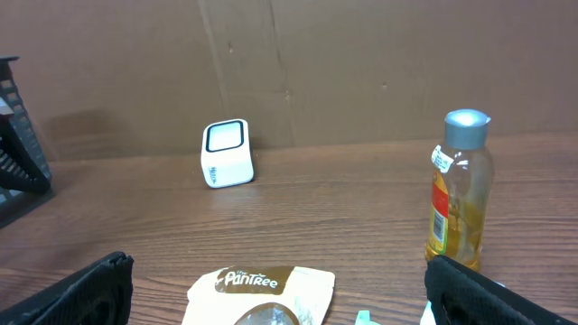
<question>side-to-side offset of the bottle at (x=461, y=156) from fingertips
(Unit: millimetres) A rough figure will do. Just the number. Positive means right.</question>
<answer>143</answer>
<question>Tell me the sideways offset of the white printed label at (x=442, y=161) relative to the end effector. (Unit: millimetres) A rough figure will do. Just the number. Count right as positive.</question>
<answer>133</answer>
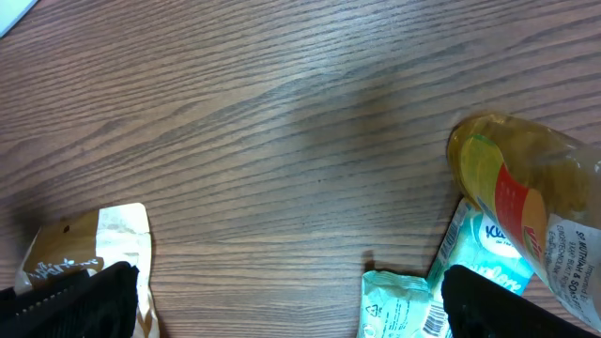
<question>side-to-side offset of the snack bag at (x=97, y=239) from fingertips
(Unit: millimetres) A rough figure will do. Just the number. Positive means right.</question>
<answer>-188</answer>
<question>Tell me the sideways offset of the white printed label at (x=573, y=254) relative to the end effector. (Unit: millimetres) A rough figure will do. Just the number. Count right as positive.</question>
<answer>81</answer>
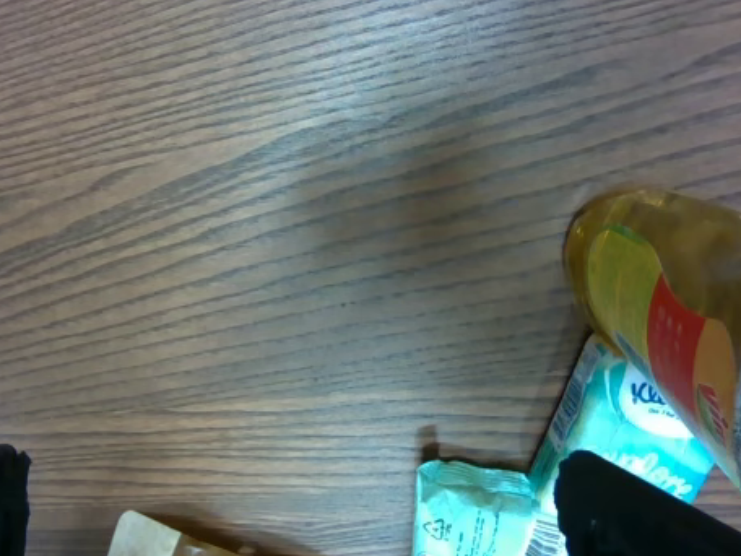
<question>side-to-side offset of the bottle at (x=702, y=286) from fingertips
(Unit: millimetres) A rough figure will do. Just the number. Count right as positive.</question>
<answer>88</answer>
